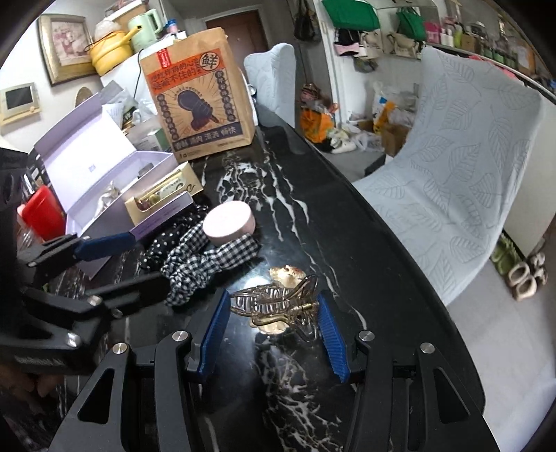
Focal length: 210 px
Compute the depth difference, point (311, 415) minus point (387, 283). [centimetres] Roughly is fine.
-5 cm
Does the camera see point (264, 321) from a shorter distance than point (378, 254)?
yes
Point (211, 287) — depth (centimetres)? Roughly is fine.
18 cm
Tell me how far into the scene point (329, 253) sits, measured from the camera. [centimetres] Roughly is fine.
18 cm
